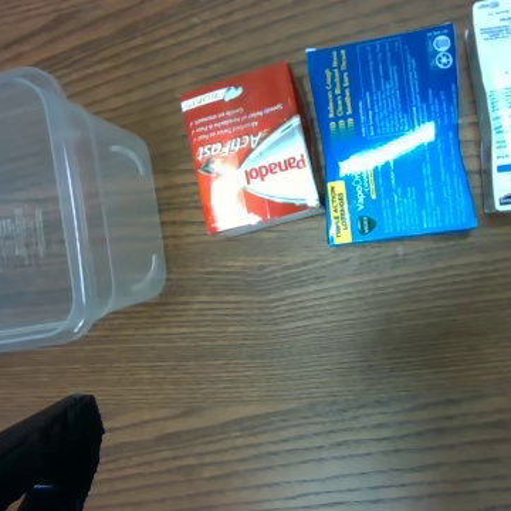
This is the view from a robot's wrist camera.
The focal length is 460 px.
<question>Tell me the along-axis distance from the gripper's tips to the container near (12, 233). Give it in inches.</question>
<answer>9 in</answer>
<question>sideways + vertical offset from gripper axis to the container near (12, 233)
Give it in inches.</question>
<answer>left by 9 in and down by 2 in</answer>
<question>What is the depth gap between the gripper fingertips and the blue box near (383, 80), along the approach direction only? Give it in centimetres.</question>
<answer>20 cm</answer>
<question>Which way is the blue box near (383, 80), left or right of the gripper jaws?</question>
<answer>right</answer>
